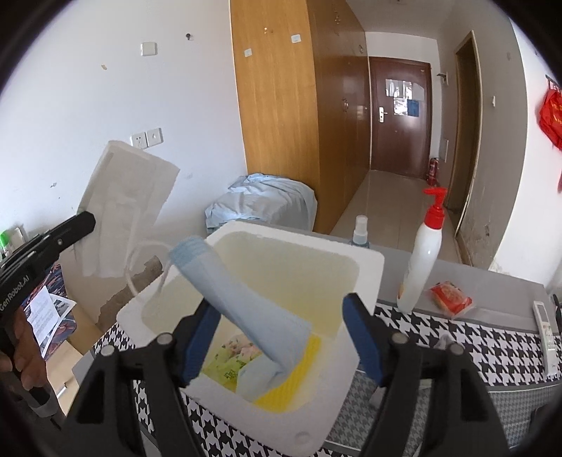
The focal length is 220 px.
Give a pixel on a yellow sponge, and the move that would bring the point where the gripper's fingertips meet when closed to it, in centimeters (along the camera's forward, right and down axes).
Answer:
(301, 372), offset (8.5, 2.3, 11.8)

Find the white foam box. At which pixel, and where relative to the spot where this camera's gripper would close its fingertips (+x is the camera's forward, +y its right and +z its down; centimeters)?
(365, 256), offset (5.0, 7.3, -2.1)

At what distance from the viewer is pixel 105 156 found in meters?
0.108

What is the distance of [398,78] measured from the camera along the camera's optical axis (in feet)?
7.436

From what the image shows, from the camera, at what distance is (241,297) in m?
0.104

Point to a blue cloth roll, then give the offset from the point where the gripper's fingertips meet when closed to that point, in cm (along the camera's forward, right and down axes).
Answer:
(242,299), offset (-2.5, -2.0, -0.6)

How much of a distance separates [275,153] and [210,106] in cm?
55.3

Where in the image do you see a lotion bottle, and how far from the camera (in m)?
(421, 253), 0.238 m

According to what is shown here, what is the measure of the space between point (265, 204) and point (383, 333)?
46.13 inches

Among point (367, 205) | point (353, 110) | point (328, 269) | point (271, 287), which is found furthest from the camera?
point (367, 205)

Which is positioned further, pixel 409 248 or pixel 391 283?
pixel 409 248

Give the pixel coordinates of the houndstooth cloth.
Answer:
[474,337]

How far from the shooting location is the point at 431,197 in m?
2.377

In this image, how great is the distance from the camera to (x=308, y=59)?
91.9 cm

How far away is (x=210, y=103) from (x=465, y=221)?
2.234m

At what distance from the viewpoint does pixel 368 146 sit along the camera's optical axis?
300.5 centimetres

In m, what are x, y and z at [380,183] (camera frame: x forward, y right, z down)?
(2.822, 1.446, -0.813)

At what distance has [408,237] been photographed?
170.1cm

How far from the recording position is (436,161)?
8.385 feet

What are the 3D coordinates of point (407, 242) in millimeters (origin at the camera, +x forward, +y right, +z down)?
(1645, 1097, 23)

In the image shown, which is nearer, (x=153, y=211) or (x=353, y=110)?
(x=153, y=211)

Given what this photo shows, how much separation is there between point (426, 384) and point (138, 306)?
332 millimetres

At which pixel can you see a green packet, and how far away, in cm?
(228, 366), 20.7 cm
